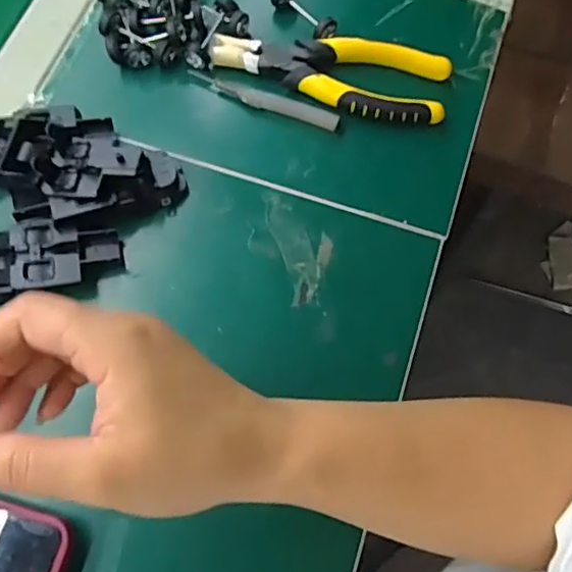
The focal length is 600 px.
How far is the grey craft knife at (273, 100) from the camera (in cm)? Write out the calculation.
Edges: (189, 74), (341, 120)
Real span across the line of sight ~ 11.1 cm
Apparent span = sqrt((341 - 189)**2 + (120 - 74)**2) = 159 px
Distance from the camera = focal length * real span / apparent span = 600 * 11.1 / 159 = 41.9 cm
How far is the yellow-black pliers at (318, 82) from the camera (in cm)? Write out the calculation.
Edges: (209, 41), (445, 82)
Real span across the line of sight ~ 16.9 cm
Apparent span = sqrt((445 - 209)**2 + (82 - 41)**2) = 240 px
Distance from the camera = focal length * real span / apparent span = 600 * 16.9 / 240 = 42.2 cm
